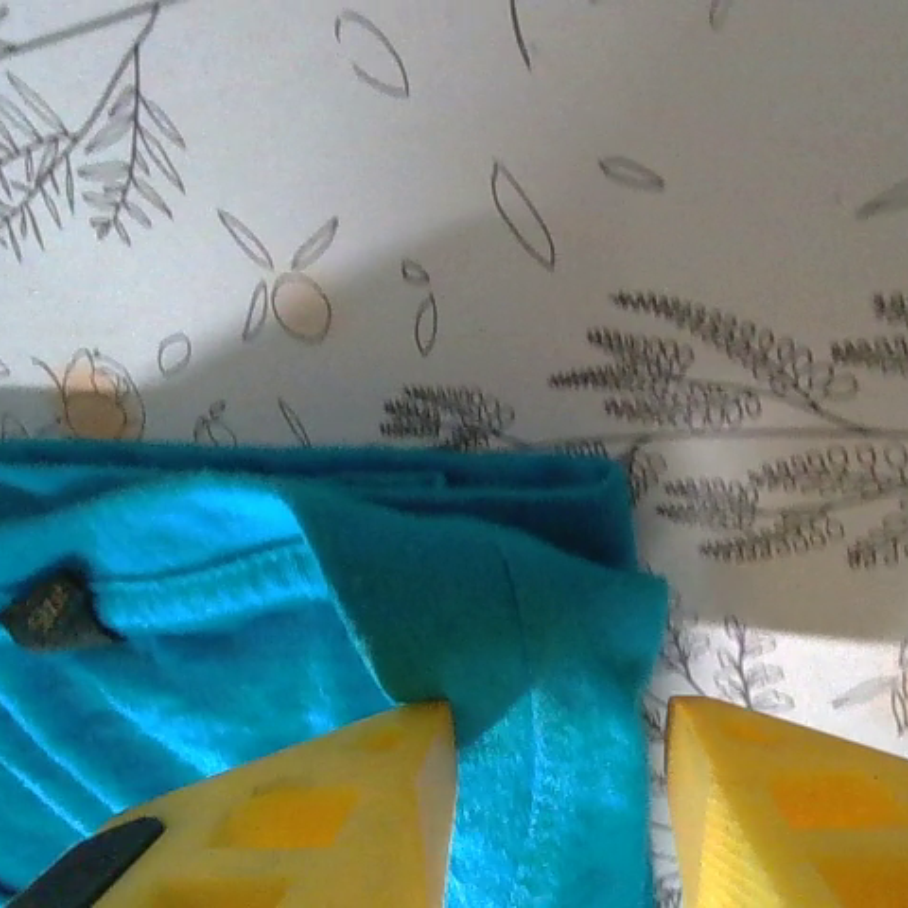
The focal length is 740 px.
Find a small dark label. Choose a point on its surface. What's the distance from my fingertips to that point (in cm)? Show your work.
Where the fingertips would meet: pixel (561, 734), depth ≈ 9.3 cm
Small dark label: pixel (52, 610), depth ≈ 11.7 cm
Forward = object depth - fingertip depth = 11.7 - 9.3 = 2.4 cm
Right of the fingertips ≈ -8.1 cm
Down from the fingertips ≈ -1.1 cm
Distance = √(forward² + right² + down²) = √(2.4² + (-8.1)² + (-1.1)²) = 8.5 cm
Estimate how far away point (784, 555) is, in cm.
9.5
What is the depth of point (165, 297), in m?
0.11
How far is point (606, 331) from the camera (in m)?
0.09
